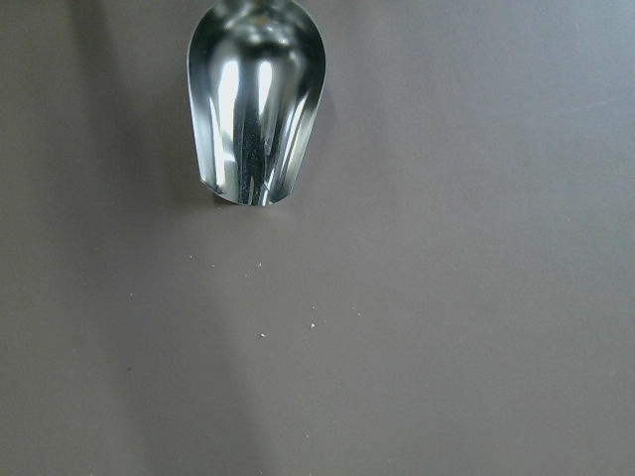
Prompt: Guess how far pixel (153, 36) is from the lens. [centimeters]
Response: about 35.2 cm

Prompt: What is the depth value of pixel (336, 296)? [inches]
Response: about 14.2 in

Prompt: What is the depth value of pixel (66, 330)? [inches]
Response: about 13.9 in

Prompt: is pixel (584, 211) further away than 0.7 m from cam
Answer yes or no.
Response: no

